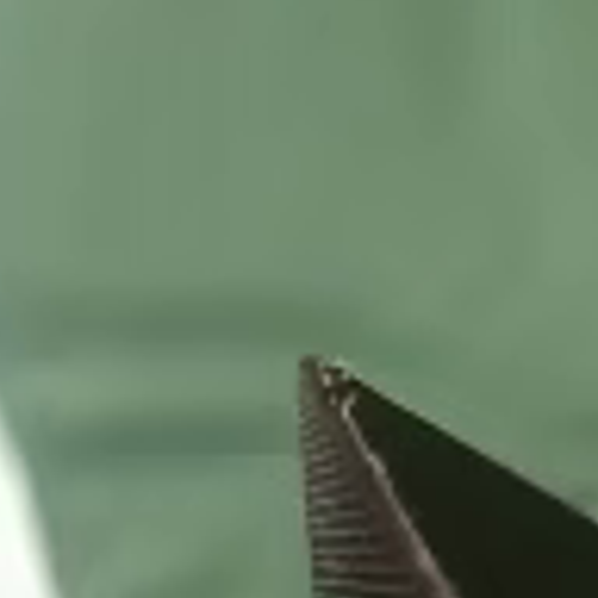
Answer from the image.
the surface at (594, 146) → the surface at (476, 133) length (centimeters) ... 2.9
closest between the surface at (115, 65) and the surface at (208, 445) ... surface at (115, 65)
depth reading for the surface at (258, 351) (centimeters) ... 33.4
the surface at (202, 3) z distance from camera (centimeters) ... 27.6
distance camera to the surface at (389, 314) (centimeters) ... 34.0
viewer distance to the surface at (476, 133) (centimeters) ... 31.7
